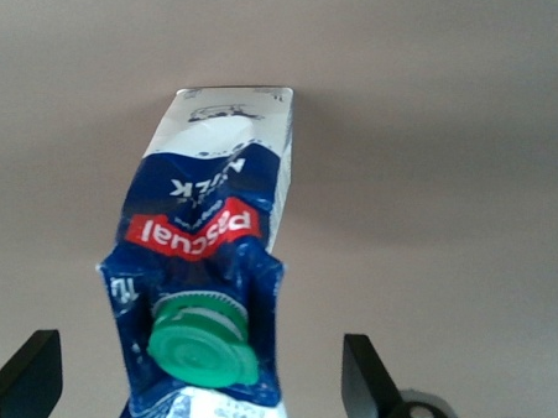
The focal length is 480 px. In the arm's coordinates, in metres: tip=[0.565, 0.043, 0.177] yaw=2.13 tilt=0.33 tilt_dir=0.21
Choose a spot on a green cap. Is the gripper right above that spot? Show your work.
Green cap: pixel (198, 345)
Spot straight below the gripper: (206, 345)
Error right in the picture ≈ 0.001 m
Error up in the picture ≈ 0.017 m
Picture right, in the arm's axes = (cos(yaw), sin(yaw)) = (cos(2.13), sin(2.13)) = (-0.531, 0.848)
Picture up, in the arm's axes = (-sin(yaw), cos(yaw)) = (-0.848, -0.531)
Move = error right * picture right + error up * picture up = 0.001 * (-0.531, 0.848) + 0.017 * (-0.848, -0.531) = (-0.015, -0.008) m
Target = tip + move = (0.565, 0.043) + (-0.015, -0.008) = (0.550, 0.035) m
Length of the move = sqrt((-0.015)^2 + (-0.008)^2) = 0.017 m
Lined up (within 0.02 m)? 0.017 < 0.02, so yes
